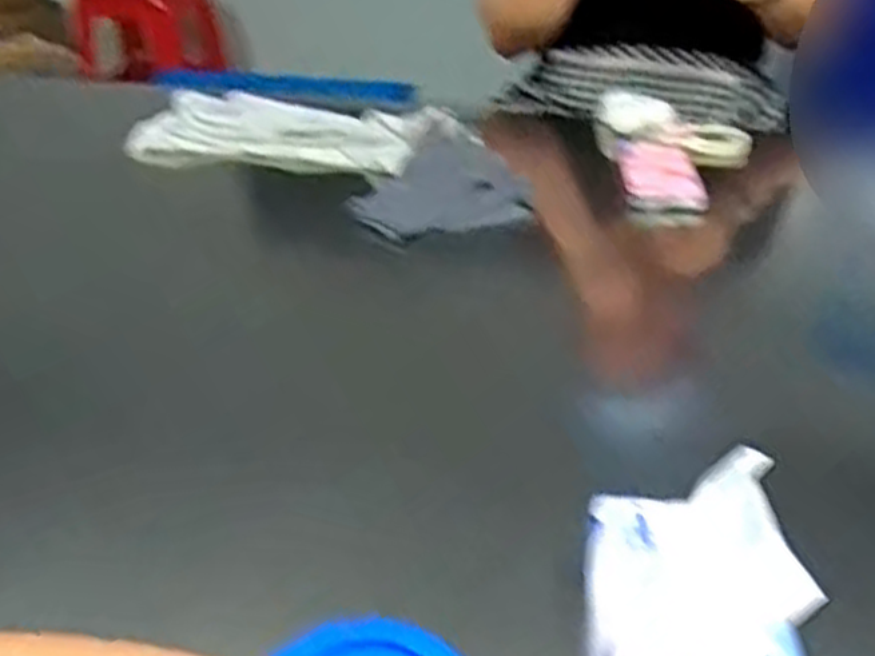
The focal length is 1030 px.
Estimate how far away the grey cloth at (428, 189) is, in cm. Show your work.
Opposite edges: (347, 209), (521, 178)
True size ≈ 17.7 cm
Size in the image = √((521 − 347)² + (209 − 178)²) = 177 px
Depth = focal length × true size ÷ size in the image = 1030 × 17.7 ÷ 177 = 103.0 cm
